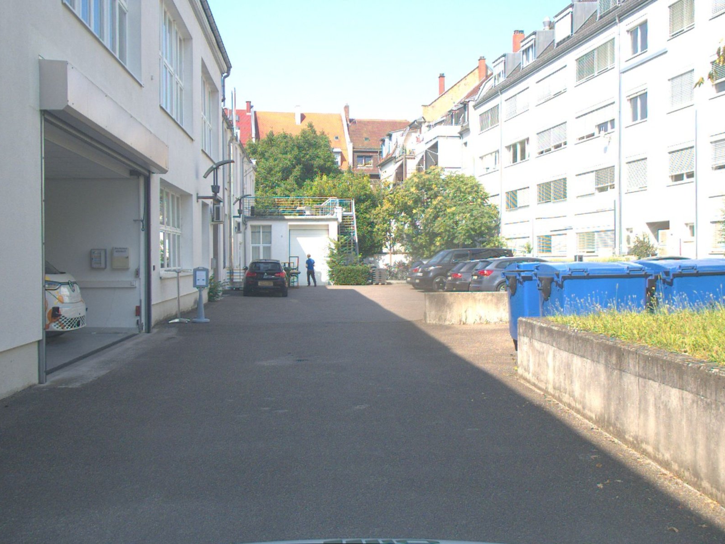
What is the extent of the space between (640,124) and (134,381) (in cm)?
3098

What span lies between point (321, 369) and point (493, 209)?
4307 centimetres

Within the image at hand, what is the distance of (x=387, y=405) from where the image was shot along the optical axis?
25.4 ft

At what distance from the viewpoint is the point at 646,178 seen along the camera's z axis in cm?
3450

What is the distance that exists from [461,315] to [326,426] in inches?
376

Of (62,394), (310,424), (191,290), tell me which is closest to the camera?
(310,424)

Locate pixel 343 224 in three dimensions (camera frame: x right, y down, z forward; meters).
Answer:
(-1.45, -3.42, 55.62)

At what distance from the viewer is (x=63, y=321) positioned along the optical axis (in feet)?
41.1

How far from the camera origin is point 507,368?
984 cm

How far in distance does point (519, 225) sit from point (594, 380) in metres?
43.4

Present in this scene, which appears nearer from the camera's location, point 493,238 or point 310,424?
point 310,424

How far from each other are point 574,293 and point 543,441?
3.32 m

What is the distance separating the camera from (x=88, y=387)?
916cm

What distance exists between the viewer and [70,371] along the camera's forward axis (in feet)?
34.2

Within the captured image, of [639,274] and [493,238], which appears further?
[493,238]

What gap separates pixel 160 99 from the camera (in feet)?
57.2

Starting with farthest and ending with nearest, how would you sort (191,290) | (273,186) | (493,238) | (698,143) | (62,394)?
(273,186), (493,238), (698,143), (191,290), (62,394)

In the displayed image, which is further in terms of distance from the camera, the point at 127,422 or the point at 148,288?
the point at 148,288

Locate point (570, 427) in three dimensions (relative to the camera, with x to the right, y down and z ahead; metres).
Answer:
(1.84, 1.32, 6.55)

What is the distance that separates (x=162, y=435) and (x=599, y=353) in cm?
404

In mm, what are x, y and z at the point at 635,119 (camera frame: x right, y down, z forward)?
(13110, -6982, 35527)

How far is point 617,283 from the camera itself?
9.10 m

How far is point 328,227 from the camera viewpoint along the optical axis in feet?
149
